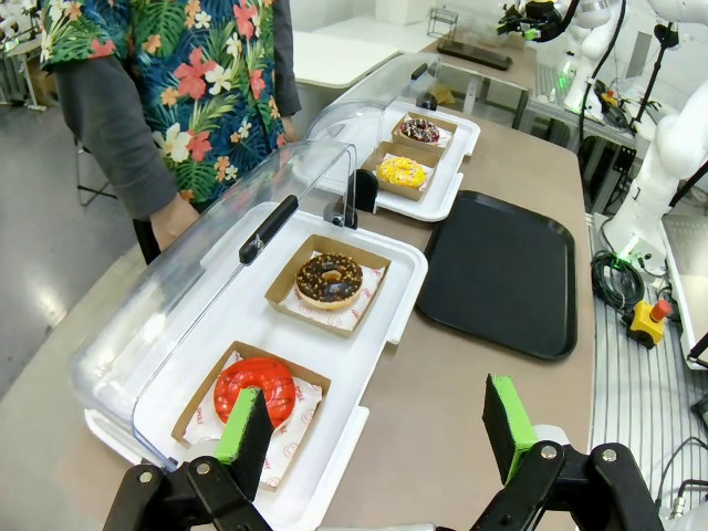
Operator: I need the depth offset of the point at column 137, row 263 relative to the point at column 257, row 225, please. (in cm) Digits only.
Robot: 123.1
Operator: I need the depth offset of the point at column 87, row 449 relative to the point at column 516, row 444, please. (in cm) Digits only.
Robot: 28.4
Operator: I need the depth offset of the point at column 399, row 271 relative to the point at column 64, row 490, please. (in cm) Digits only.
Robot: 26.0
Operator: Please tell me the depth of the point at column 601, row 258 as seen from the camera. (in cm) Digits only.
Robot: 89.3
